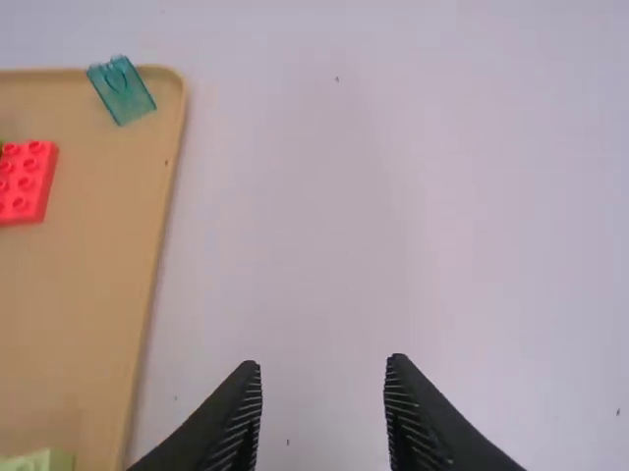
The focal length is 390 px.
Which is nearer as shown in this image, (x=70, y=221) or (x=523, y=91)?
(x=70, y=221)

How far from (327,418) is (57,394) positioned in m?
0.141

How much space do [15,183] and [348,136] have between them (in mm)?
226

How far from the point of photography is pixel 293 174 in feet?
0.876

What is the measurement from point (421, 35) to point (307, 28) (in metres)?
0.103

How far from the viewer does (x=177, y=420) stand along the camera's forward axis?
0.194m

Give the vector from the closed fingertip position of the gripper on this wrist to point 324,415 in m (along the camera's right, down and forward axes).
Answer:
(0.000, 0.055, 0.100)

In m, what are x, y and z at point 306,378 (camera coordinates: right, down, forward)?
(-0.009, 0.074, 0.203)

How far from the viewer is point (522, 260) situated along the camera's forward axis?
9.22 inches

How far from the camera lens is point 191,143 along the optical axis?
281 millimetres

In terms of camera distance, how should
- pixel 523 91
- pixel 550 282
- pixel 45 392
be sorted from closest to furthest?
pixel 45 392 → pixel 550 282 → pixel 523 91

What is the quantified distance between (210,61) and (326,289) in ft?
0.753

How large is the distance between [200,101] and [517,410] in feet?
0.979

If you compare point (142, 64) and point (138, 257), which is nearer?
point (138, 257)

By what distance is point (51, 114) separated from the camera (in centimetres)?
29.3

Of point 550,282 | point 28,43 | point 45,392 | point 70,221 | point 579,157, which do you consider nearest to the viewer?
point 45,392

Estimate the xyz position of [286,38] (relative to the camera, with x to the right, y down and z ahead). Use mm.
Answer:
(-33, -179, 339)

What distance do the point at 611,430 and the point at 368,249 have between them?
0.506ft

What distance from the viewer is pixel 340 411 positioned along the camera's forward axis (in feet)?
0.641

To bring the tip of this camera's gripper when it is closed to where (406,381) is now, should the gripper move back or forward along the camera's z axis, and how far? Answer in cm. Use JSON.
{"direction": "back", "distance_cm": 1.8}

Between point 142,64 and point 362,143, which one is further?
point 142,64

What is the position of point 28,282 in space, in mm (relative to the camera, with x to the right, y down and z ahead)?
(-176, 26, 228)

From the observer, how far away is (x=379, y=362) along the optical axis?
0.678ft

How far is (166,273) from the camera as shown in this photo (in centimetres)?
23.2

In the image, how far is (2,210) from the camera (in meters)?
0.240

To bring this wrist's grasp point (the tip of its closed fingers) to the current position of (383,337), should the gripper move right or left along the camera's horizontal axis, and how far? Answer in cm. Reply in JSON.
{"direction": "right", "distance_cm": 3.3}

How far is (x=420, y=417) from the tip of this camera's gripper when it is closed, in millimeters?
34
